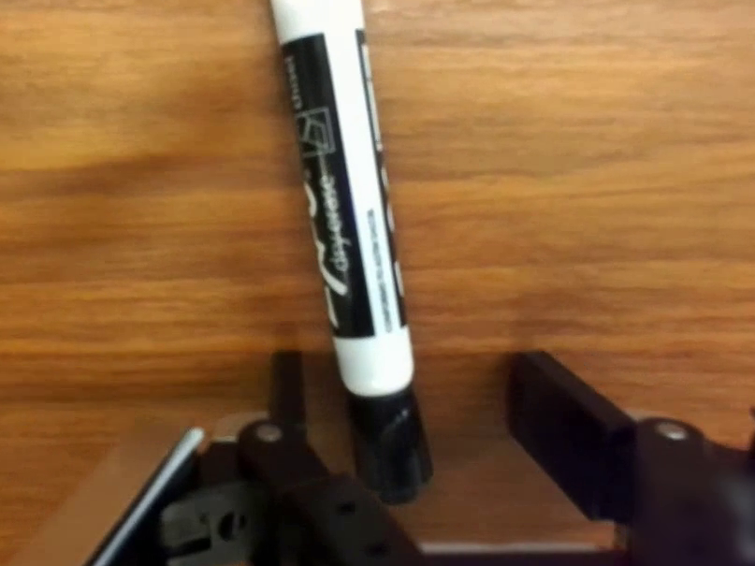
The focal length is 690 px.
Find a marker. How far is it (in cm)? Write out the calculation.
Position in the image: (349, 186)
Endpoints: (314, 244), (394, 229)
Apparent size = √((394 − 314)² + (244 − 229)²) = 81 px
Actual size ≈ 1.8 cm
Depth = focal length × actual size ÷ apparent size = 690 × 1.8 ÷ 81 = 15.3 cm
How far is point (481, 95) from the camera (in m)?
0.16
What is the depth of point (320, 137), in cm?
15.0
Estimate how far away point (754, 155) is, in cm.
15.9
